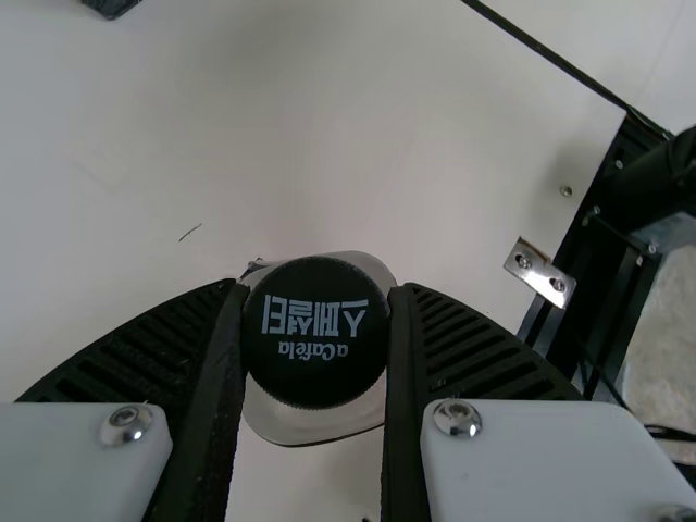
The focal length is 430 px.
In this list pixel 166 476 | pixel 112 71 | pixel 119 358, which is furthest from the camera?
pixel 112 71

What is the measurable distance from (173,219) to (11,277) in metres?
0.123

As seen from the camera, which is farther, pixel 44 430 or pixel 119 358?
pixel 119 358

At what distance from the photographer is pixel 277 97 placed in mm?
407

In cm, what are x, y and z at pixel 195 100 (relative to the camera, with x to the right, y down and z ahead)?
(-14.1, -14.2, 39.0)

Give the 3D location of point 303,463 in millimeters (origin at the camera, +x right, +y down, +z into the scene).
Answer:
(-33, 157, 316)

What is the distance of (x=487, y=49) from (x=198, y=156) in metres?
0.340

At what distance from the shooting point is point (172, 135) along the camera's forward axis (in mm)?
375

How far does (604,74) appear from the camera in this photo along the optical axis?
50.0 centimetres

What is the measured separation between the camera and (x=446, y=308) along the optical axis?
112mm

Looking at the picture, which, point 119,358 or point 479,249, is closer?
point 119,358

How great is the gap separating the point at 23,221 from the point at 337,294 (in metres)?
0.336

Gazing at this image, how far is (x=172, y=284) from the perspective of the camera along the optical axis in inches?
13.27

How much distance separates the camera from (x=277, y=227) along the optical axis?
1.207 feet

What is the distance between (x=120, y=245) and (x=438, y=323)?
1.025ft

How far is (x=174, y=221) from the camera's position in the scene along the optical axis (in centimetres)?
35.3

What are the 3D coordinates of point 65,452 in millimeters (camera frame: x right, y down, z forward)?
(-42, 29, 62)

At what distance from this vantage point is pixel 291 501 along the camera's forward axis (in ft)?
1.008

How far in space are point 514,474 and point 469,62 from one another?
1.593 feet

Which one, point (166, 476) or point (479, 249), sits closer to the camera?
point (166, 476)

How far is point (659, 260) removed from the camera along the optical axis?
1.452 feet

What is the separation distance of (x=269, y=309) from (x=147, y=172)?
0.305 m

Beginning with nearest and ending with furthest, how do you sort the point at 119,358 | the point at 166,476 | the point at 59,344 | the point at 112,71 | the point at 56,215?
the point at 166,476
the point at 119,358
the point at 59,344
the point at 56,215
the point at 112,71
